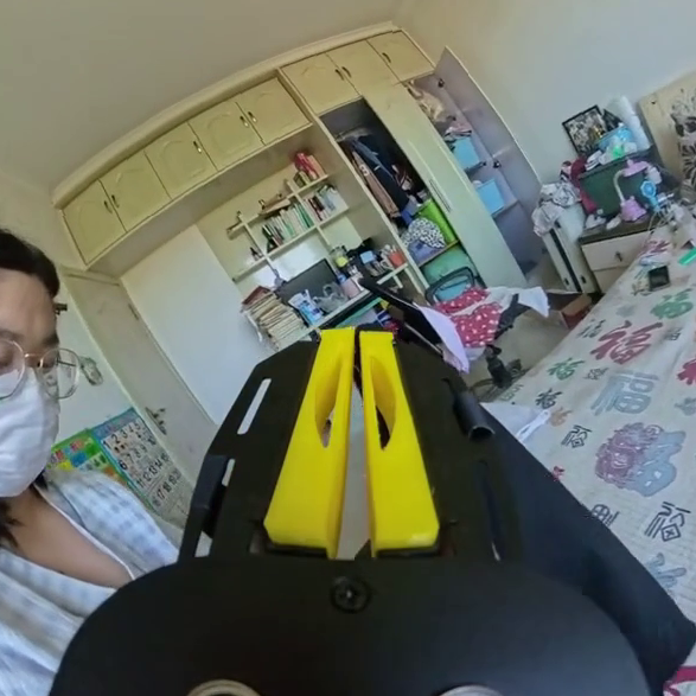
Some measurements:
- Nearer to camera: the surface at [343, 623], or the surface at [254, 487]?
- the surface at [343, 623]
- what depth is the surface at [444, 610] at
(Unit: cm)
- 4.2cm
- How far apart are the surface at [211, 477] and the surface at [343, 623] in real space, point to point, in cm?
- 4.4cm
